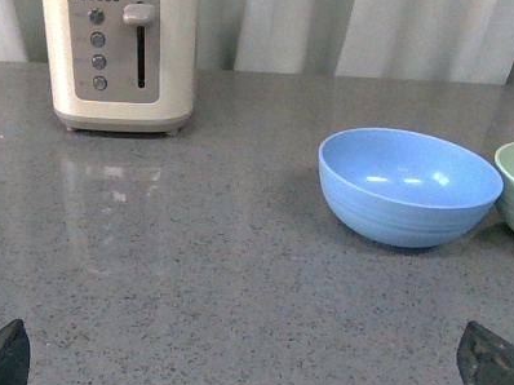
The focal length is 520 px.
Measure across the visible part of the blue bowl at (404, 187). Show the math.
Actual size ≈ 11.6 cm
Opposite edges: (319, 171), (490, 206)
Size in the image = √((490 − 319)² + (206 − 171)²) = 175 px
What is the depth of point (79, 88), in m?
0.511
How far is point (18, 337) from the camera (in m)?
0.095
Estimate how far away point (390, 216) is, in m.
0.350
